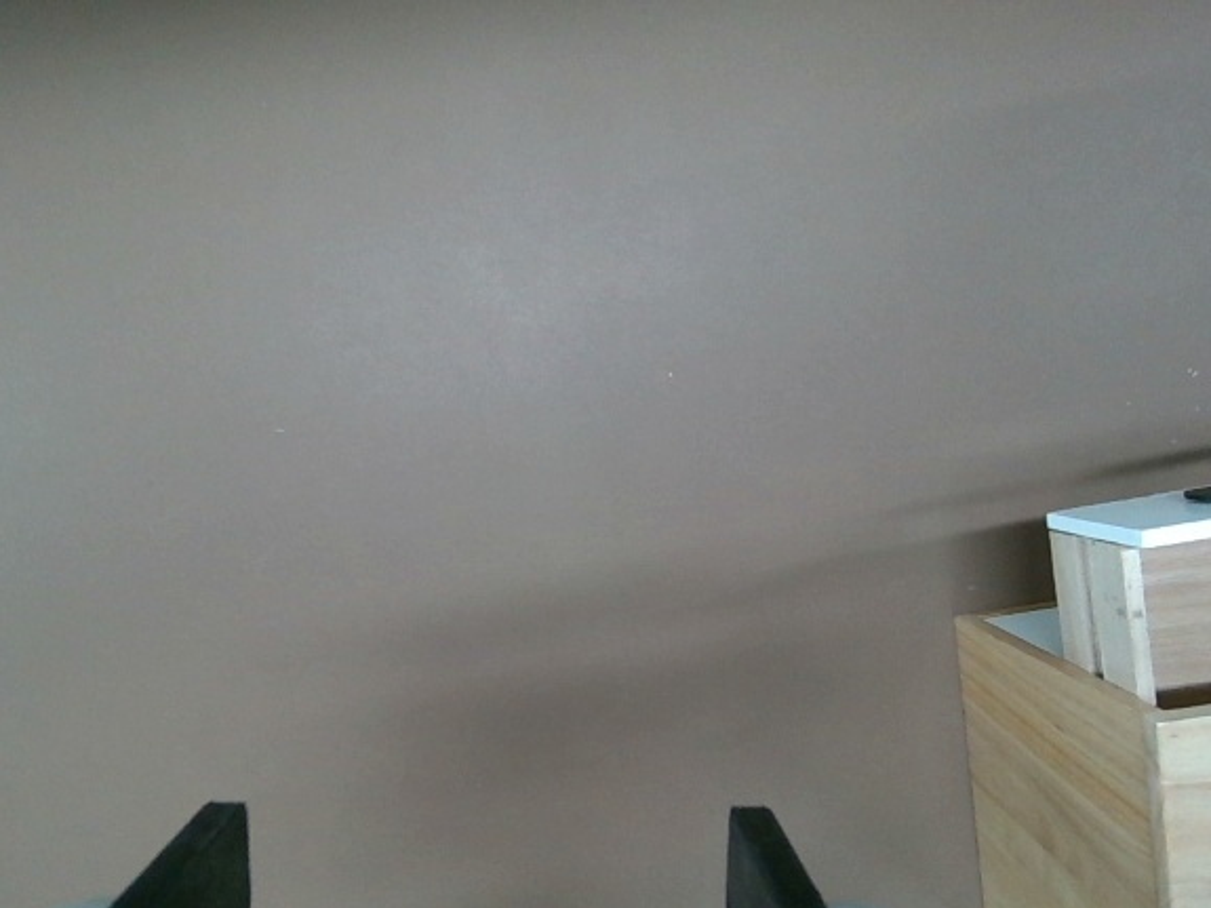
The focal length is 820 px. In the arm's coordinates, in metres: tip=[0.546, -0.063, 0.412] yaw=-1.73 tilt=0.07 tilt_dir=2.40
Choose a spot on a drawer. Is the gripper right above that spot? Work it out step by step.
Drawer: pixel (1136, 580)
Going straight down, the gripper lands at: (554, 513)
Error right in the image ≈ 0.296 m
Error up in the image ≈ -0.012 m
Image right, in the arm's axes = (cos(yaw), sin(yaw)) = (cos(-1.73), sin(-1.73)) = (-0.159, -0.987)
Image up, in the arm's axes = (-sin(yaw), cos(yaw)) = (0.987, -0.159)
Move = error right × image right + error up × image up = 0.296 × (-0.159, -0.987) + (-0.012) × (0.987, -0.159) = (-0.059, -0.290) m
Target = tip + move = (0.546, -0.063) + (-0.059, -0.290) = (0.487, -0.353) m
Distance to move = √((-0.059)² + (-0.290)²) = 0.296 m
Lined up (within 0.02 m)? 0.296 ≥ 0.02, so no
